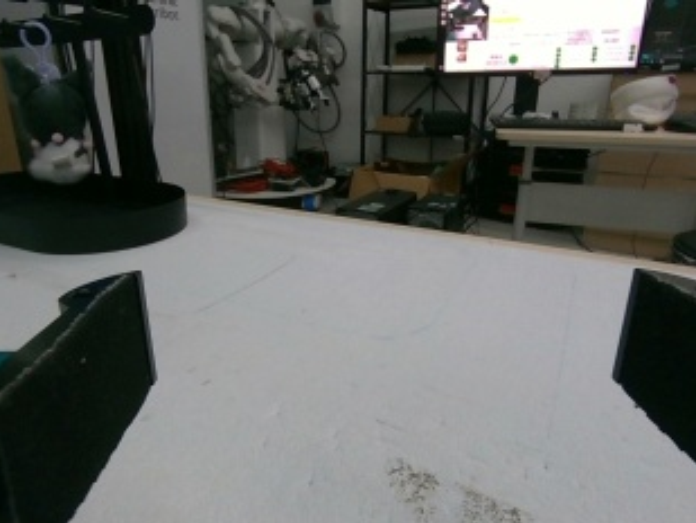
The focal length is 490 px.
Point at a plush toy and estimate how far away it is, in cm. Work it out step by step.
Location: (50, 104)
Edge pixels: (41, 70), (66, 184)
Size in the image = √((66 − 41)² + (184 − 70)²) = 117 px
True size ≈ 11.5 cm
Depth = focal length × true size ÷ size in the image = 490 × 11.5 ÷ 117 = 48.2 cm
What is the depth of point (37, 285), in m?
0.348
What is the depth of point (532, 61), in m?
1.542
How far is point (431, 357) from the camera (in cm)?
25.6
